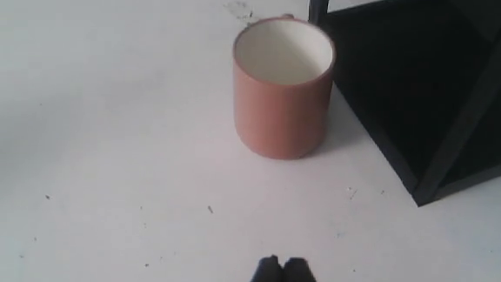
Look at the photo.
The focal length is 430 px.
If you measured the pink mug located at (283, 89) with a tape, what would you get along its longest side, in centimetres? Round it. ~12cm
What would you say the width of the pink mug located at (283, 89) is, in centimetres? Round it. ~8cm
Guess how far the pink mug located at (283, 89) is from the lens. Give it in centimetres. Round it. ~31cm
